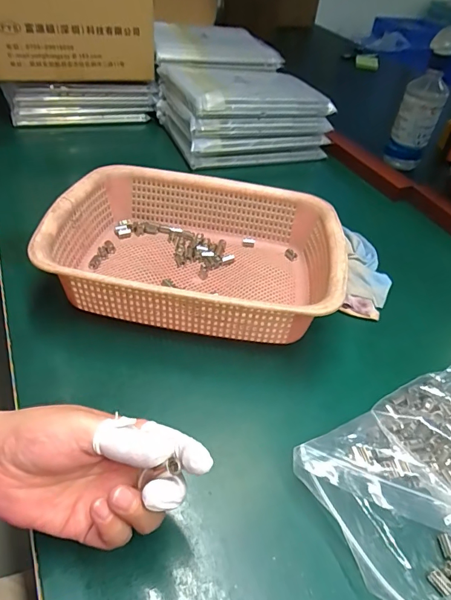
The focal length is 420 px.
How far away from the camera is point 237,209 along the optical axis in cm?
52.3

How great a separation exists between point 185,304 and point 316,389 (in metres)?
0.145

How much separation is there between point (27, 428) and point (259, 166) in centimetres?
61.6

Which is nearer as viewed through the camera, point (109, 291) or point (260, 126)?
point (109, 291)

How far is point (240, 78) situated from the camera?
2.439ft

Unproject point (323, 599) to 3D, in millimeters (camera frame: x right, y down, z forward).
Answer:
(63, 191, 265)

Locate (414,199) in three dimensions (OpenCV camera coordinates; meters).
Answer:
(0.304, -0.162, 0.669)

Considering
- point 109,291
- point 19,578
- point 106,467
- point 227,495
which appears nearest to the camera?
point 106,467

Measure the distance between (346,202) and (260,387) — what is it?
1.544ft

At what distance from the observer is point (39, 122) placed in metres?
0.736

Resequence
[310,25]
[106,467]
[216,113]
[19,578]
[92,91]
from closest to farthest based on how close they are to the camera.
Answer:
[106,467] < [19,578] < [216,113] < [92,91] < [310,25]

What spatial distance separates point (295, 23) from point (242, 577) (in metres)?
1.579

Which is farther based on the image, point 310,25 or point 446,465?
point 310,25

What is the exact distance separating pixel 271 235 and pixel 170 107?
0.387 meters

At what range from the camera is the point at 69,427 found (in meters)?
0.229

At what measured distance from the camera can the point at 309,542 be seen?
0.945 feet

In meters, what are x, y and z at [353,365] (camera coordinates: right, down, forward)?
(0.130, 0.067, 0.423)

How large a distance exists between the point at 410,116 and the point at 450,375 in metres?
0.505

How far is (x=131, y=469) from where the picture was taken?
254mm

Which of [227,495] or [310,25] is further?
[310,25]

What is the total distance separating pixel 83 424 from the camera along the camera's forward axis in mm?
232

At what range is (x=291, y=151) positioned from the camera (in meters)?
0.737

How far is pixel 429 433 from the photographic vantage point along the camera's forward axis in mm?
343
